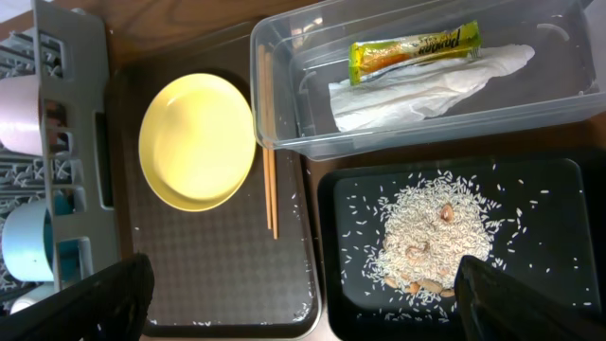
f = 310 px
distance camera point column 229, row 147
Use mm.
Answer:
414 millimeters
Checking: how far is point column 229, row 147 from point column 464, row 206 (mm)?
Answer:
292 millimeters
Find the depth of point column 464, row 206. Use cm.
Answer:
32.6 centimeters
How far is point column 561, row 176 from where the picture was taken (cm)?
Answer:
30.1 centimeters
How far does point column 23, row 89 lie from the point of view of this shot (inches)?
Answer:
15.5 inches
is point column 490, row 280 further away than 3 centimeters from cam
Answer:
yes
